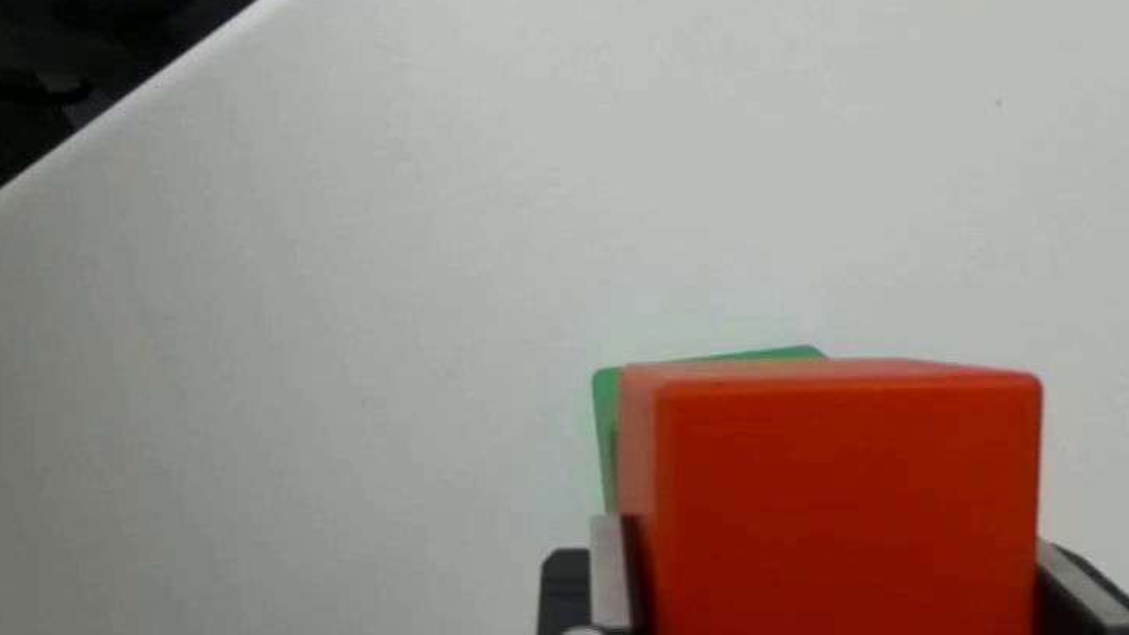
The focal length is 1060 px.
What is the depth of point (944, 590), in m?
0.145
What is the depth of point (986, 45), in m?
0.216
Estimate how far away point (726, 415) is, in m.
0.139
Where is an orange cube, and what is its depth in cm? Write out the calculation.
Pixel: (845, 559)
Endpoints: (599, 546), (1036, 566)
Apparent size = √((1036 − 599)² + (566 − 546)²) = 437 px
Real size ≈ 6.1 cm
Depth = focal length × real size / apparent size = 1060 × 6.1 / 437 = 14.8 cm
